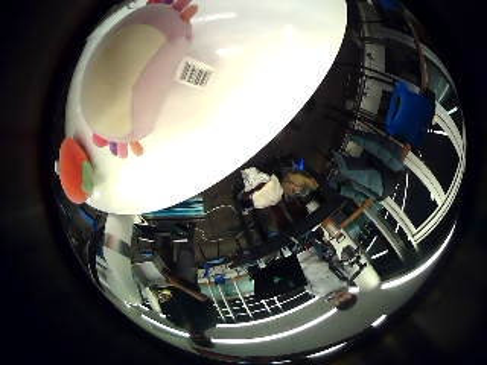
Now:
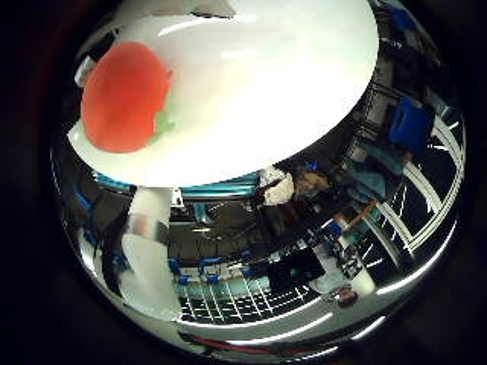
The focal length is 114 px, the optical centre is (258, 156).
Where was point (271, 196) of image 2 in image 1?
[258, 200]
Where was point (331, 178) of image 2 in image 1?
[320, 178]
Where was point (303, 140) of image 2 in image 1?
[215, 173]
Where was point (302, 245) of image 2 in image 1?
[286, 253]
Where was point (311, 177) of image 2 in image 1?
[296, 178]
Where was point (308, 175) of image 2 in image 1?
[293, 177]
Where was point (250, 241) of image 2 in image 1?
[249, 240]
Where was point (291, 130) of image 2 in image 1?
[187, 167]
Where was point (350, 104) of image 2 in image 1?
[295, 104]
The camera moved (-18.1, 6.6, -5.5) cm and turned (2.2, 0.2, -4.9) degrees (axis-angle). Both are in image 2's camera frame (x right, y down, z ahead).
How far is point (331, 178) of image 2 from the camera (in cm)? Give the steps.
In image 1: (320, 178)
Lens distortion: too large to triangulate
Depth: about 97.4 cm
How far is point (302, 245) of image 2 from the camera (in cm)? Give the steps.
In image 1: (286, 253)
Lens distortion: too large to triangulate
Depth: about 66.6 cm
